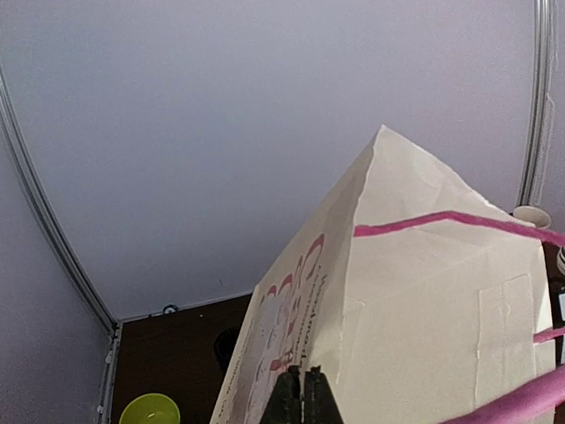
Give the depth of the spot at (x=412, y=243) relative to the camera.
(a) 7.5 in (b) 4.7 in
a
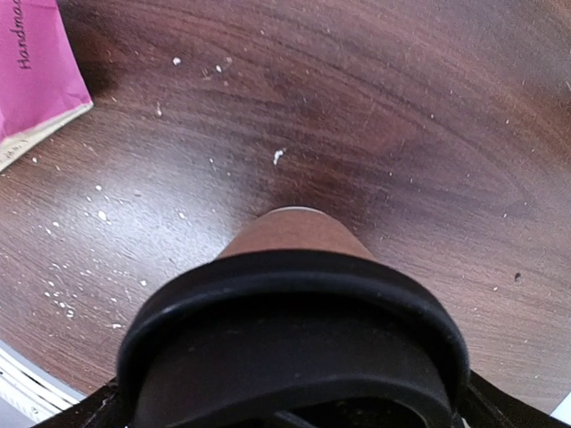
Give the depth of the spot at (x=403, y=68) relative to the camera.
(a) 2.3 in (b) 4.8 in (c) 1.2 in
b
